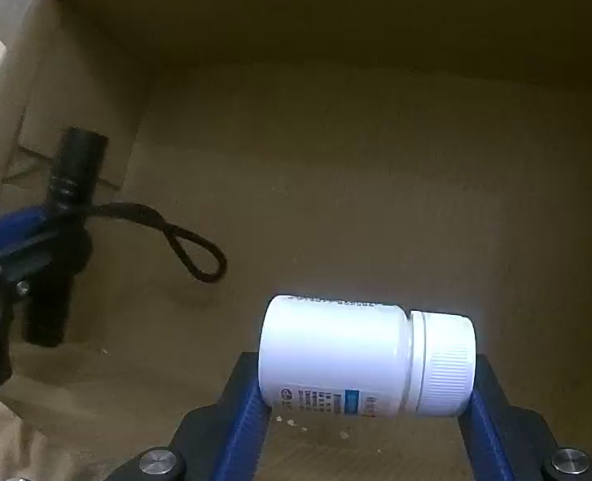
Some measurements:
Query: distance camera the white plastic bottle seen at (361, 356)
Report lengths in inches. A rough figure will do. Reply in plain English.
Result: Judging by eye, the white plastic bottle seen at (361, 356) is 4 in from the camera.
Query: Say whether the surface at (498, 264) is located less than 4 in from the camera that shot this.
Result: No
Query: Which object has the greater depth, the surface at (71, 62) or the surface at (488, 177)? Reply in plain English.
Result: Between the surface at (71, 62) and the surface at (488, 177), the one lying at greater depth is the surface at (71, 62).
